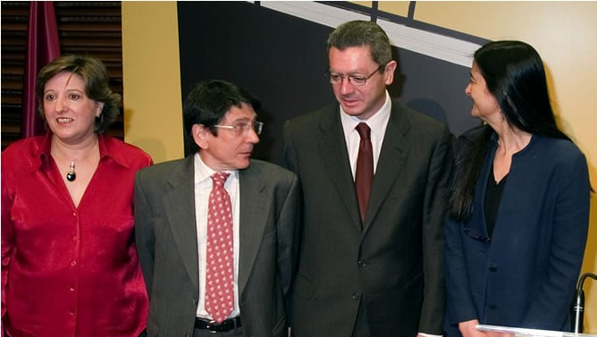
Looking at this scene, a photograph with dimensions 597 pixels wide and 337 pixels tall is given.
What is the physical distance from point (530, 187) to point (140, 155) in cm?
155

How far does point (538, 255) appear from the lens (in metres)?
2.46

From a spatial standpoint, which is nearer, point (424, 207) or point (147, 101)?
point (424, 207)

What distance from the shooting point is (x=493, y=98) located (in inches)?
96.9

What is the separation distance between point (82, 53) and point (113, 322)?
1862 millimetres

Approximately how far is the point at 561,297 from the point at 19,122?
125 inches

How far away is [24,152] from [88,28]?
1.43 metres

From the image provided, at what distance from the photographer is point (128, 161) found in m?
2.86

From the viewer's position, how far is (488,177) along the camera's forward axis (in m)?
2.56

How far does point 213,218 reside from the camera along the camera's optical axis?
2.56 m

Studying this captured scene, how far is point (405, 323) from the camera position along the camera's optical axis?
2.69m

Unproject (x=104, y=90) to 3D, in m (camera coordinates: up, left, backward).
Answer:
(0.32, 0.80, -2.86)

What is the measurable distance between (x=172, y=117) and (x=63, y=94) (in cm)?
113

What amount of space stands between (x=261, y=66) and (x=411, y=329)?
5.53 feet

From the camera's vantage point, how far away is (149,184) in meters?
2.66

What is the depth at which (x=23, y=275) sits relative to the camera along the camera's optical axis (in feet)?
8.98

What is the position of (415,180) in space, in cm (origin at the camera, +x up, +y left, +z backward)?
(-4, -44, -263)

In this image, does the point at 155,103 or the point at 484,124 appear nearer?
the point at 484,124

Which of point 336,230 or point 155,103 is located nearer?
point 336,230

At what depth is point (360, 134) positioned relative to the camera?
272cm

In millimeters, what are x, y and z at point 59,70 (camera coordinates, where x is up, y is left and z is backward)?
(393, 955, -2785)
